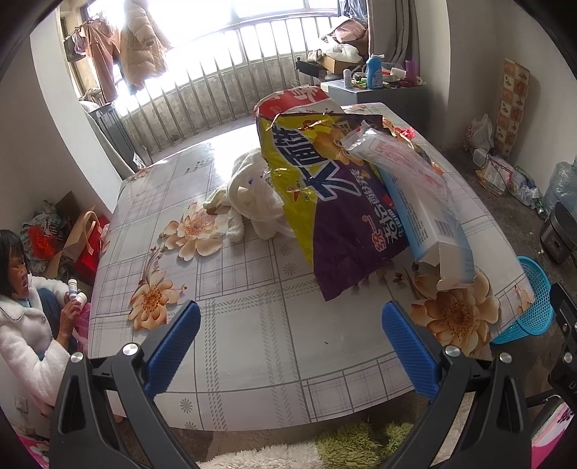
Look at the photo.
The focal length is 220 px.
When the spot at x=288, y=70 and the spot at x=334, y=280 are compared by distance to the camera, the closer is the spot at x=334, y=280.
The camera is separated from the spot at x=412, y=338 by 7.4 cm.
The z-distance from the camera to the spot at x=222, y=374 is 16.8 cm.
